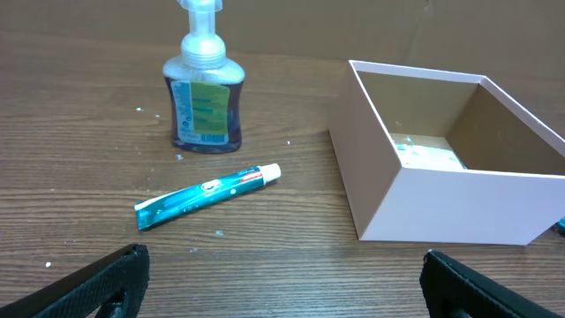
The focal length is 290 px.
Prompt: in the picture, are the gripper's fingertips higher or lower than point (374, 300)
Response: Higher

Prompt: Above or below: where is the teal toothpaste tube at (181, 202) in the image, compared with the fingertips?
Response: Above

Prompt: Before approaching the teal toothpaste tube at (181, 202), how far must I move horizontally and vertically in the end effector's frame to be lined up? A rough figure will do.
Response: Left 10 centimetres / down 8 centimetres

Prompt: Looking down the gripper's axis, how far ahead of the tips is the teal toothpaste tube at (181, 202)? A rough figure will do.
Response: Approx. 15 centimetres

